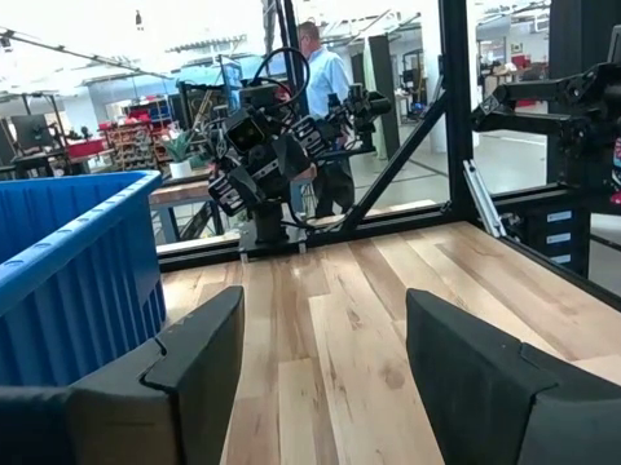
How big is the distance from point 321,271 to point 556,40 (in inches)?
122.98

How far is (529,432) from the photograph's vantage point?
0.059 m

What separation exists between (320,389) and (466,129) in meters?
0.546

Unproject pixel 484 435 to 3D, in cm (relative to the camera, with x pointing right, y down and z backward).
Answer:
(2.9, 3.4, -7.0)

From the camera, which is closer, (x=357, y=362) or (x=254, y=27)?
(x=357, y=362)

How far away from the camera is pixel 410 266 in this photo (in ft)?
2.069

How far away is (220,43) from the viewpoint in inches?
201.87

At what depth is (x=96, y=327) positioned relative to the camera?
1.125 ft

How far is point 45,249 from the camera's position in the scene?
0.818 ft

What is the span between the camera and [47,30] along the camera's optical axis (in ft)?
15.370

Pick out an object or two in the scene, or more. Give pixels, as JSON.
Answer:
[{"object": "person", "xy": [322, 89]}]

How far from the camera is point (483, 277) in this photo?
565 mm

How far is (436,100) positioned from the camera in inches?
28.56

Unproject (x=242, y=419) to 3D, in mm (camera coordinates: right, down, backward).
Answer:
(-60, 164, -363)

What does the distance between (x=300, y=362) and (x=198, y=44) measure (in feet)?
17.751

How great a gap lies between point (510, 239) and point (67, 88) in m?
5.603

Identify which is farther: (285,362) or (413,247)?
(413,247)

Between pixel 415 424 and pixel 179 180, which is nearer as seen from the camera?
pixel 415 424
